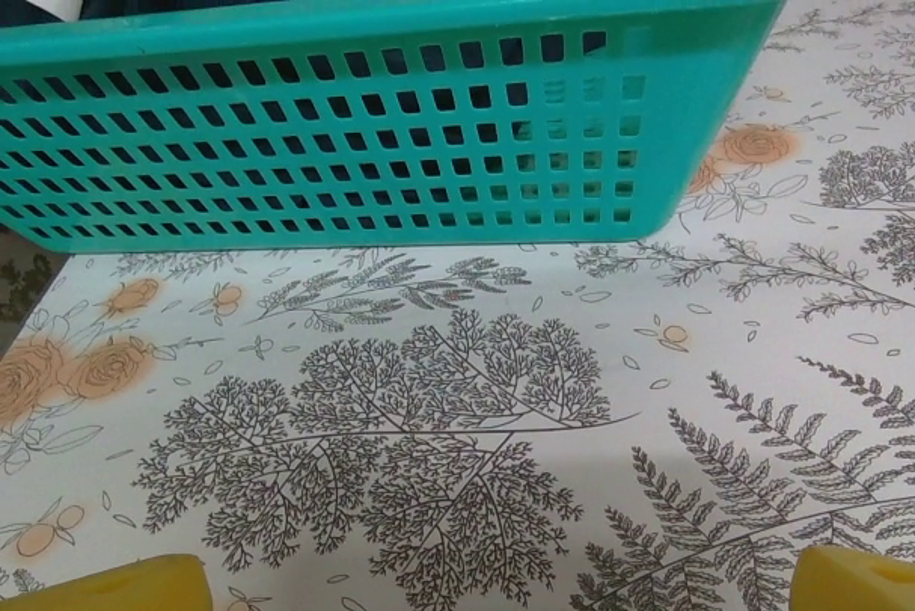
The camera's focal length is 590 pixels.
Q1. Give the depth of the basket seen at (296, 121) relative to the camera. Measure in mm.
A1. The depth is 178 millimetres.

Q2. Estimate the sideways and vertical offset of the basket seen at (296, 121) from the gripper's line of sight. Measure in mm.
A2. 61 millimetres left and 60 millimetres up, then it's aligned.

